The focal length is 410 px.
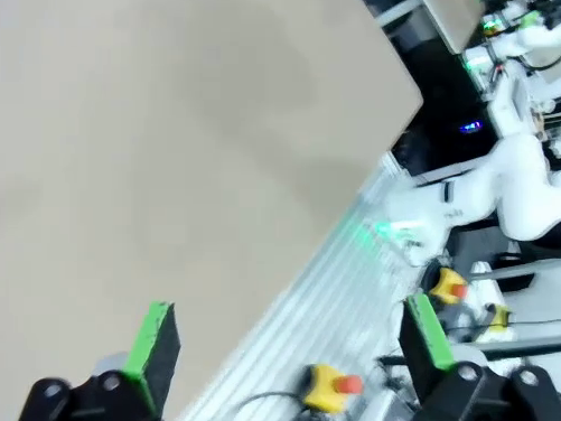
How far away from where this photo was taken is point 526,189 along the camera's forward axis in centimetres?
71.8

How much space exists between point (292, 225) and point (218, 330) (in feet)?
0.653

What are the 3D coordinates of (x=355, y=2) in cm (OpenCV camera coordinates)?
(18.0, -50.3, 88.6)

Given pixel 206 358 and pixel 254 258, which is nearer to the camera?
pixel 206 358

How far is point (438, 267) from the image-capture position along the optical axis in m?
1.058

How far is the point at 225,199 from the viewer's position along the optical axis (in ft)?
1.791

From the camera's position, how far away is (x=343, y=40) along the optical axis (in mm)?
809

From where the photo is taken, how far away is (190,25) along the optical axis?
56.3cm

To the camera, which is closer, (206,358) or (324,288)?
(206,358)

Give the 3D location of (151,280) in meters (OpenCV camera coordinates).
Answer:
(-0.151, 0.082, 0.456)

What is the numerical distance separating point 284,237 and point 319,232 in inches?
2.89

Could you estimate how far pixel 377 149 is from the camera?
0.804 metres

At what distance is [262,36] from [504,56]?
149.5 cm

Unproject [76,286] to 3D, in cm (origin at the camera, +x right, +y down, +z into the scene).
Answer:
(-22.0, 8.3, 39.7)

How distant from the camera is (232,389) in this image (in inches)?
25.42

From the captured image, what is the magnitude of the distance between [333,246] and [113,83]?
0.566m

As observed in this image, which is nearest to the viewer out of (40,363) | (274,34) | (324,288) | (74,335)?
(40,363)

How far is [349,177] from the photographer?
28.57 inches

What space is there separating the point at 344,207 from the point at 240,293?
0.854 ft

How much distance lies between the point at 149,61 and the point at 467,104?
2.022m

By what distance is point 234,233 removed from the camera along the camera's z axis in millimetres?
544

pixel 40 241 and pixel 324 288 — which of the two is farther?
pixel 324 288

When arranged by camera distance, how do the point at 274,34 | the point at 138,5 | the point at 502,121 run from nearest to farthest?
the point at 138,5
the point at 274,34
the point at 502,121
